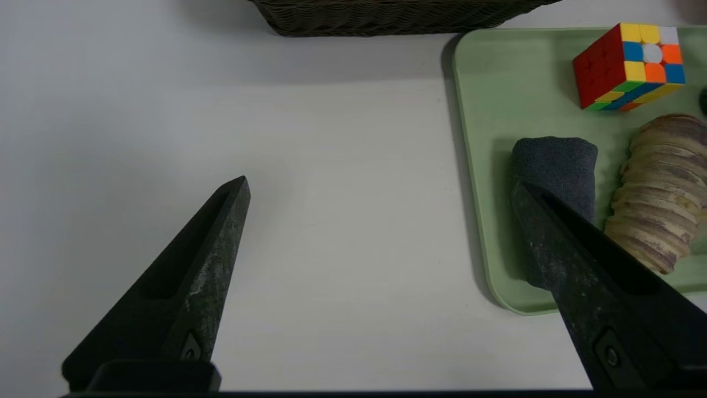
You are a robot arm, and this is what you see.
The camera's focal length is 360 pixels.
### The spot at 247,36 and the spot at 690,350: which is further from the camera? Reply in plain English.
The farther one is the spot at 247,36.

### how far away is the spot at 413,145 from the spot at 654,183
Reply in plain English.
About 207 mm, straight-line.

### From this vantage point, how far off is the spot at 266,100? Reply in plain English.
Roughly 321 mm.

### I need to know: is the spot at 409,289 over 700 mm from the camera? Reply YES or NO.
NO

